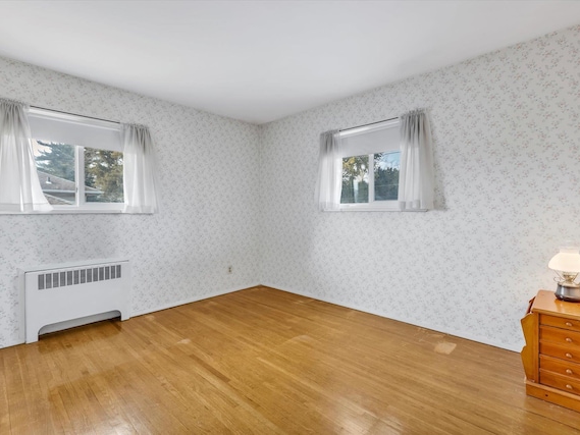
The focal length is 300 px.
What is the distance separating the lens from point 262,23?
220cm

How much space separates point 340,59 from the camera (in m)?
2.74

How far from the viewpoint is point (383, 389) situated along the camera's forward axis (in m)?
2.01

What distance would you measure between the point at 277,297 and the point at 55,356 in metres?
2.43

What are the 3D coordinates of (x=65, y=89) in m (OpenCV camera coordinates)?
(-2.23, -1.28, 2.98)

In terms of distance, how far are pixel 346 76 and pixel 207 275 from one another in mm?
3070

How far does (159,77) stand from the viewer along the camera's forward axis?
10.1 feet

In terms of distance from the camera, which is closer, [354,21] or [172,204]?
[354,21]

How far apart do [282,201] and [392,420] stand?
3249 millimetres

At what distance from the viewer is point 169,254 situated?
378 cm

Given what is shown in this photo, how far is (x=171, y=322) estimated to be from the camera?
3.25 m

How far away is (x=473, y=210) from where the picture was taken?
276 centimetres

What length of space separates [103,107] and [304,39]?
2.29 meters

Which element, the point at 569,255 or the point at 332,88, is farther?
the point at 332,88

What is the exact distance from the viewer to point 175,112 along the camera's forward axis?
3817 mm

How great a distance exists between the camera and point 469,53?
2.65 m

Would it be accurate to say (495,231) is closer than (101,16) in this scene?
No

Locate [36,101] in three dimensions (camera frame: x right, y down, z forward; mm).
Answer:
(-2390, -1095, 2815)

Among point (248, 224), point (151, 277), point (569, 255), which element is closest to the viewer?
point (569, 255)

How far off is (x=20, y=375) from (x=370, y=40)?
12.2 feet

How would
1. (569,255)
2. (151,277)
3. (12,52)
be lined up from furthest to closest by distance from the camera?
(151,277) > (12,52) > (569,255)

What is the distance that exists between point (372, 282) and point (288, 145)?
2.30 meters

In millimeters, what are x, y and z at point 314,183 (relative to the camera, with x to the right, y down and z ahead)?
(342, -467, 4131)
